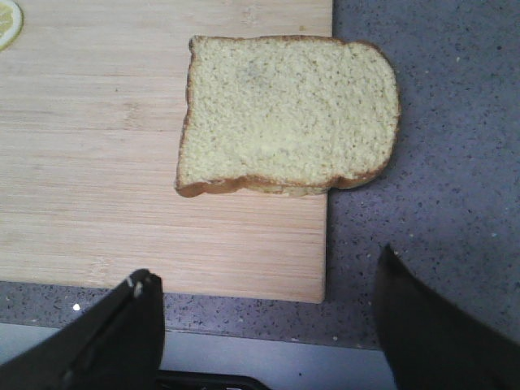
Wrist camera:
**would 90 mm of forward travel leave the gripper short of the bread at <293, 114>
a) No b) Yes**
b) Yes

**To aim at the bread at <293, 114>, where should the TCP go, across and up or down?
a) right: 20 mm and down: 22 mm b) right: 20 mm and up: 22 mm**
b) right: 20 mm and up: 22 mm

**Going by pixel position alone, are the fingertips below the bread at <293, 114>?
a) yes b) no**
a) yes

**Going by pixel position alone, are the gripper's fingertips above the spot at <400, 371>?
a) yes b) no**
a) yes

